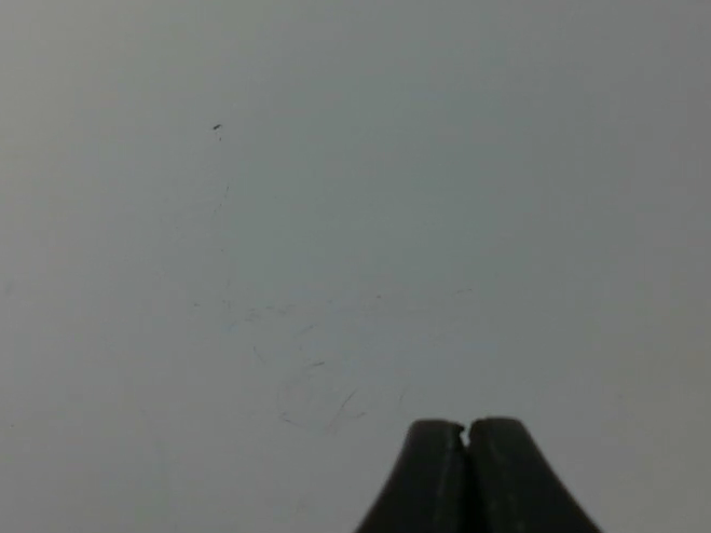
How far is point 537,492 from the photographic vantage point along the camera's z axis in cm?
9.4

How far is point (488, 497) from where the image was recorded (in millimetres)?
94

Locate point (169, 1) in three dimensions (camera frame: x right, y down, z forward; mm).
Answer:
(-54, -78, 291)

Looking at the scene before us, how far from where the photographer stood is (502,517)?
0.090 metres

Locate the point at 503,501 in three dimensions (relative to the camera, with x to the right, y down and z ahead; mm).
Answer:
(14, 22, 93)

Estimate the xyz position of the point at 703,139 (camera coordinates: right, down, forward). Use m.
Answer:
(0.102, -0.037, 0.279)

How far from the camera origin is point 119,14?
29.3 cm

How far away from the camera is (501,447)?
105mm

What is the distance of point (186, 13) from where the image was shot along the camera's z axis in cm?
29.1

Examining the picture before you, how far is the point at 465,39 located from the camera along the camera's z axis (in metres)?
0.286

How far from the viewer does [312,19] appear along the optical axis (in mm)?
288

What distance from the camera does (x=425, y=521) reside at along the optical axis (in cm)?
9.0
